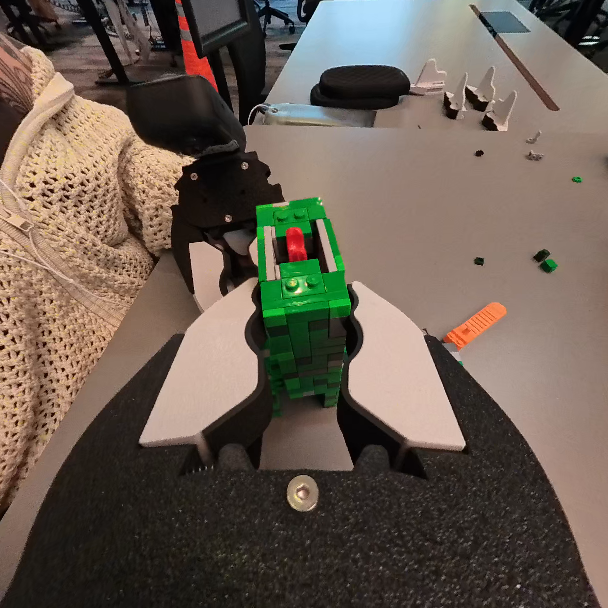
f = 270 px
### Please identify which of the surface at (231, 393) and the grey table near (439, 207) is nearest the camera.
surface at (231, 393)

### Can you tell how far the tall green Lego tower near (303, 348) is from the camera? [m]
0.124

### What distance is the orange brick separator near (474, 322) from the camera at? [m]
0.249

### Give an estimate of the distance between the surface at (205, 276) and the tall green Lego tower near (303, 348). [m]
0.128

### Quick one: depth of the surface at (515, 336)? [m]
0.246

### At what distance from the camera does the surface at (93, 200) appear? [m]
0.273

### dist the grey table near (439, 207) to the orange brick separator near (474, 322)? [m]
0.171

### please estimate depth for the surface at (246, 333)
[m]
0.092

